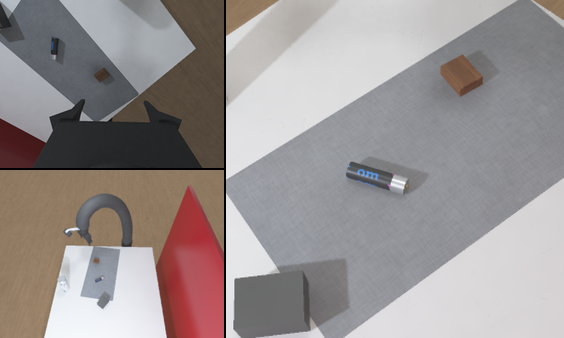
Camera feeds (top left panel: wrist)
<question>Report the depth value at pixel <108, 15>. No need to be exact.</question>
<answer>It's roughly 0.32 metres from the lens.</answer>
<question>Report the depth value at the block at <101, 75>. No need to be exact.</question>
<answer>It's roughly 0.38 metres from the lens.</answer>
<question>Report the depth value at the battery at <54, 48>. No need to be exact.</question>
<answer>It's roughly 0.34 metres from the lens.</answer>
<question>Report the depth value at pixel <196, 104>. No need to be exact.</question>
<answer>It's roughly 1.48 metres from the lens.</answer>
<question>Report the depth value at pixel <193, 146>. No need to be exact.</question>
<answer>It's roughly 1.82 metres from the lens.</answer>
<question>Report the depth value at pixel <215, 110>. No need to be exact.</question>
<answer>It's roughly 1.52 metres from the lens.</answer>
